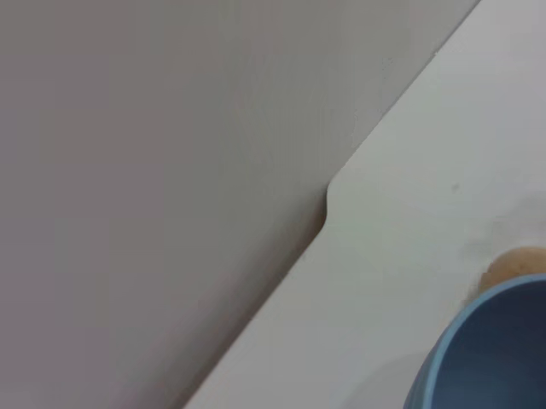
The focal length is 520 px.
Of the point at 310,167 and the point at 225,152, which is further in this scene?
the point at 310,167

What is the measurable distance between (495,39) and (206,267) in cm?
42.3

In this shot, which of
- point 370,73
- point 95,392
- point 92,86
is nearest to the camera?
point 92,86

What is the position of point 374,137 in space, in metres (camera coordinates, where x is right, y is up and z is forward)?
(0.102, 0.066, 0.497)

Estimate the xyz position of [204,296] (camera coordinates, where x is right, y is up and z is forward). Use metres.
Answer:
(-0.045, -0.064, 0.369)

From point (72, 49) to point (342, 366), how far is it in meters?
0.25

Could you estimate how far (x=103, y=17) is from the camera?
0.777 feet

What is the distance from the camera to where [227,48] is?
308 mm

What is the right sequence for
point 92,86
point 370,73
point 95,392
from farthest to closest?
1. point 370,73
2. point 95,392
3. point 92,86

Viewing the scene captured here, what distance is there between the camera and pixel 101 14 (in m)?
0.23

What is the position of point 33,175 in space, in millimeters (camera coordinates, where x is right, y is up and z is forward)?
(-105, 14, 236)

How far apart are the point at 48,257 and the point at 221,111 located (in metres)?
0.13

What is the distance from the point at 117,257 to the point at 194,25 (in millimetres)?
134

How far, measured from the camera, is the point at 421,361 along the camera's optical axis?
13.11 inches

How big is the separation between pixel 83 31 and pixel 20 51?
0.03 meters

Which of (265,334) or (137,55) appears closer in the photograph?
(137,55)

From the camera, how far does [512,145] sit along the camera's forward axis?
17.78 inches

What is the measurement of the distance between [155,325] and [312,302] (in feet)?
0.37

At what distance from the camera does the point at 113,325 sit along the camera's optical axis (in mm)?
307

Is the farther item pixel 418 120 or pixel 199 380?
pixel 418 120

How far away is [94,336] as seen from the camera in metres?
0.30

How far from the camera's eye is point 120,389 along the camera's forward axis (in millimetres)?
330

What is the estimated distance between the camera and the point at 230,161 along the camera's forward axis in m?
0.34
